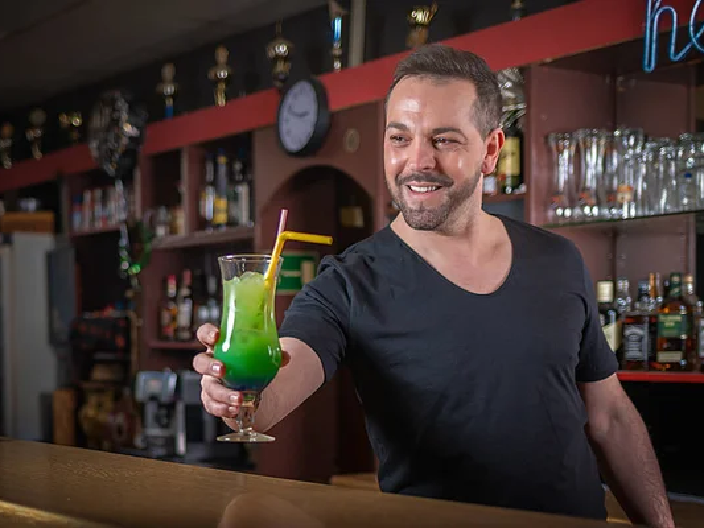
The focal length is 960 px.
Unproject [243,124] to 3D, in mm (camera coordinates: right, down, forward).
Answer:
(-546, -702, 4828)

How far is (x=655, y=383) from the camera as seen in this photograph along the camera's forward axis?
3.36m

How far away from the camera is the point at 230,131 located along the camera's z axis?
16.2ft

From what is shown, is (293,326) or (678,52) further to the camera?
(678,52)

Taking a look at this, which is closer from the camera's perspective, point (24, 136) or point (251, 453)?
point (251, 453)

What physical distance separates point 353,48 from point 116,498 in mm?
3721

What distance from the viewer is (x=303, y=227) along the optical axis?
16.0ft

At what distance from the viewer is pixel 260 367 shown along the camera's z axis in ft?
4.98

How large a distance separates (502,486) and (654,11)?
1.80 m

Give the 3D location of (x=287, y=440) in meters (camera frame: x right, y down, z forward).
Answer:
(-0.32, 0.87, 4.74)

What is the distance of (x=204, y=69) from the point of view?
6147 millimetres

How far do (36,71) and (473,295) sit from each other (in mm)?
5902

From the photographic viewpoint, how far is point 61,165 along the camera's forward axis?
6.69 meters

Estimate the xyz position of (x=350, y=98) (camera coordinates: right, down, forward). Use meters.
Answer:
(-0.01, -0.72, 4.18)

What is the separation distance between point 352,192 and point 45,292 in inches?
120

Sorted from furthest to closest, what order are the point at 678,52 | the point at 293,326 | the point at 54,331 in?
the point at 54,331 → the point at 678,52 → the point at 293,326

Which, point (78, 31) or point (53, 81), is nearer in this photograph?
point (78, 31)

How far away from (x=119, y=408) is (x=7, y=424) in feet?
4.29

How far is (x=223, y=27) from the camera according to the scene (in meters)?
5.74

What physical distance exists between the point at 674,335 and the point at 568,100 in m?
0.93

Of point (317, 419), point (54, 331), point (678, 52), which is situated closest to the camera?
point (678, 52)

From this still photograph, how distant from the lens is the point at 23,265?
691 cm

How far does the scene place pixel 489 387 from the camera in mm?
1768
